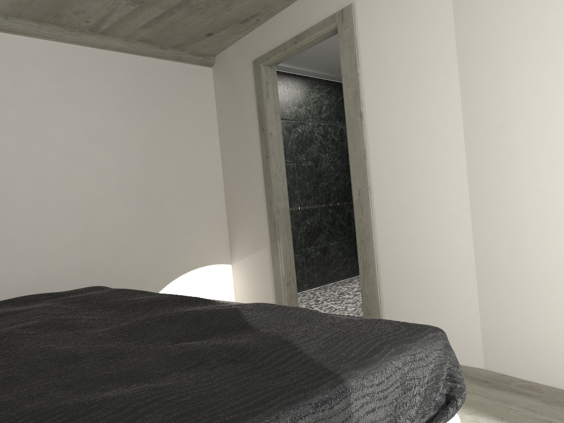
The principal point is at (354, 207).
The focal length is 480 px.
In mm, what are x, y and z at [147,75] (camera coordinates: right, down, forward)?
(-2021, -1292, 4705)

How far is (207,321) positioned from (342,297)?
4.12 meters

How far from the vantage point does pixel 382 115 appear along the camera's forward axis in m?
3.34

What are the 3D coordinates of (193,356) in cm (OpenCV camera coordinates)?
(-38, 36, 115)

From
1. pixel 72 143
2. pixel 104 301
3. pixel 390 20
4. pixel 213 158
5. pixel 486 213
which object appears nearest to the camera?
pixel 104 301

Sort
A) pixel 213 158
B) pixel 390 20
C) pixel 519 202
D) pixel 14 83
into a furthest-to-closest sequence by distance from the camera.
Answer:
pixel 213 158 > pixel 14 83 > pixel 390 20 > pixel 519 202

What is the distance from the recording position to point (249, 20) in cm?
428

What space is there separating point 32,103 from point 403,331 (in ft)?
13.3

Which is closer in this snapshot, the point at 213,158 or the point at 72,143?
the point at 72,143

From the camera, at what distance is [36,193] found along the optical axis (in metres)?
3.93

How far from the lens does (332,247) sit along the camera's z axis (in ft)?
21.6

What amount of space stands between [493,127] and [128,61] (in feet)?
11.7

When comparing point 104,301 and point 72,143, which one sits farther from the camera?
point 72,143

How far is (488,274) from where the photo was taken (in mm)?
2901

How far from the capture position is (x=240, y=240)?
511 cm

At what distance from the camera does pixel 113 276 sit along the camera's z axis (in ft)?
14.3

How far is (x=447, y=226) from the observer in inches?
121

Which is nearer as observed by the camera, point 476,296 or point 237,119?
point 476,296

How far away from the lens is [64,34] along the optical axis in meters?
4.08

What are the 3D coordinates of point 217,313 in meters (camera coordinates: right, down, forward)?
(-0.45, 0.34, 1.57)

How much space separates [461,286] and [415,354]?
1.99 metres

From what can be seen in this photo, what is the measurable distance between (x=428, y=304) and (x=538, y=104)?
1444 mm

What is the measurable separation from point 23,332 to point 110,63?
3588mm
